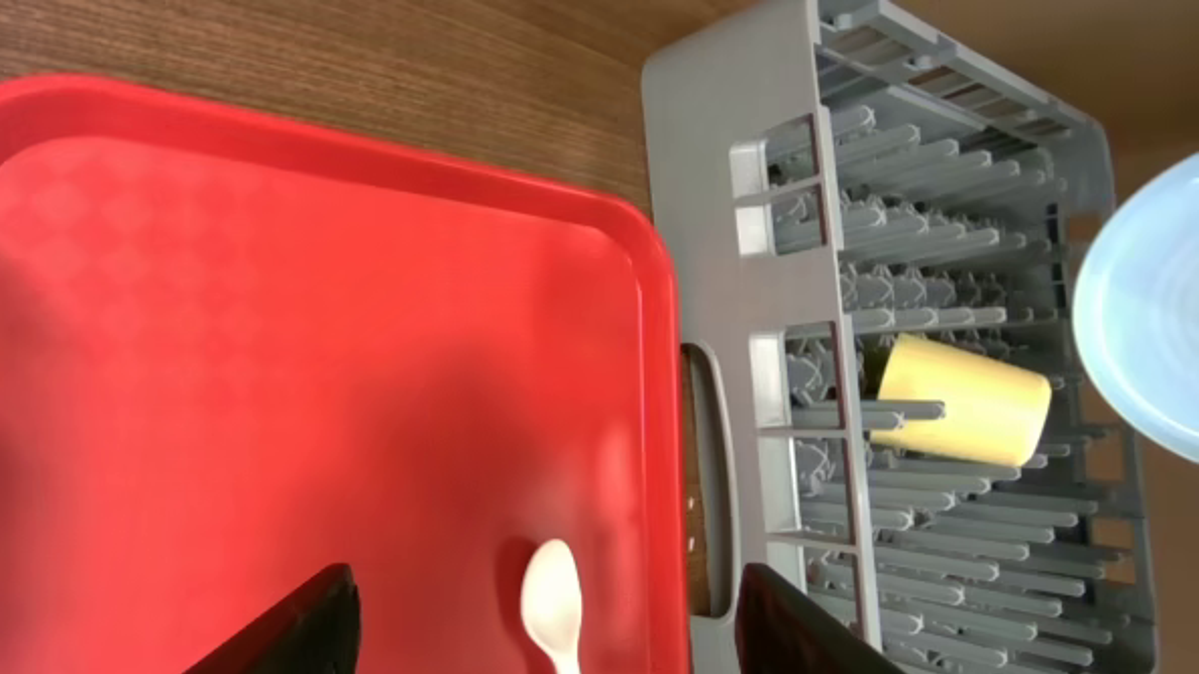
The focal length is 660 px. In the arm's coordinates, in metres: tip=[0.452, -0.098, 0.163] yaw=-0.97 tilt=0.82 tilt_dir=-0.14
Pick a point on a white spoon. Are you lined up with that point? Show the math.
White spoon: at (554, 604)
Spot straight below the gripper: (267, 500)
Error right in the image: about 0.122 m
Error up in the image: about -0.051 m
Image right, in the arm's axes = (cos(yaw), sin(yaw)) = (cos(-0.97), sin(-0.97)) = (0.565, -0.825)
Image up, in the arm's axes = (-sin(yaw), cos(yaw)) = (0.825, 0.565)
Move = error right * image right + error up * image up = 0.122 * (0.565, -0.825) + (-0.051) * (0.825, 0.565) = (0.027, -0.129) m
New position = tip + move = (0.452, -0.098) + (0.027, -0.129) = (0.479, -0.227) m
Distance to move = sqrt(0.027^2 + (-0.129)^2) = 0.132 m
Lined up (within 0.02 m)? 0.132 >= 0.02, so no
